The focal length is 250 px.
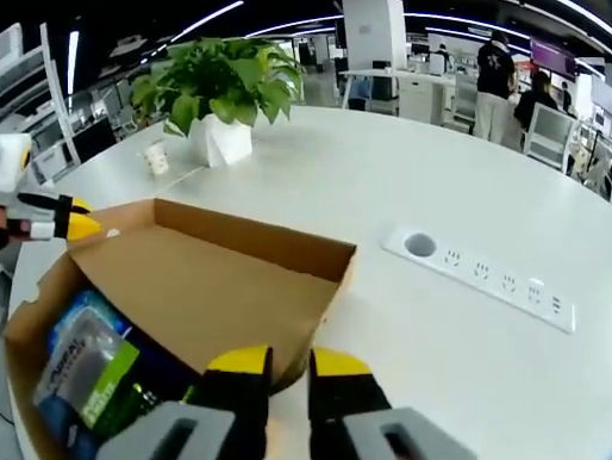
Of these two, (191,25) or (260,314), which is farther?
(191,25)

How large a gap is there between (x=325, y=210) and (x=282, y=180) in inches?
4.95

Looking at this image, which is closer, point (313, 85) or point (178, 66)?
point (178, 66)

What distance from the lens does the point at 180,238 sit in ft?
0.957

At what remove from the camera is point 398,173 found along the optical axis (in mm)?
441

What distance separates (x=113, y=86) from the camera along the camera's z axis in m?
3.865

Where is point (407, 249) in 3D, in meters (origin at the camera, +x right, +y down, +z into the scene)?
(0.125, 0.024, 0.290)

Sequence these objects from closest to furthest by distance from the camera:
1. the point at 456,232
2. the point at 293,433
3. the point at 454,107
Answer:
1. the point at 293,433
2. the point at 456,232
3. the point at 454,107

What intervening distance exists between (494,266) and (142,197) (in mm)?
656

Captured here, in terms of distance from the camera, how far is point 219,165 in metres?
0.538

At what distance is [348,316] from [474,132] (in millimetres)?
2763

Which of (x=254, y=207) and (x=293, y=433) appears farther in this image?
(x=254, y=207)

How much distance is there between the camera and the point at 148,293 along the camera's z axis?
0.172m

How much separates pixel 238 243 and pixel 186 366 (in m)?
0.168

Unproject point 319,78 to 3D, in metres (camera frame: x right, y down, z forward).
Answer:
(0.356, -3.361, 4.832)

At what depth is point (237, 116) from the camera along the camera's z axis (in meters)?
0.426

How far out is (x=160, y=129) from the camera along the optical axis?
3.603 ft

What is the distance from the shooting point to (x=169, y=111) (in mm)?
420

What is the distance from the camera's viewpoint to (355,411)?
6.1 cm

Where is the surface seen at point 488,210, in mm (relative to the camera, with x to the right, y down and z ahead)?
(303, -32, 334)

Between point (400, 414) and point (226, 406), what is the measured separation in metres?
0.052

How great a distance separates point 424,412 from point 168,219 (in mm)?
374

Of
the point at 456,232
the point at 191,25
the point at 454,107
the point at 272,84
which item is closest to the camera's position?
the point at 456,232
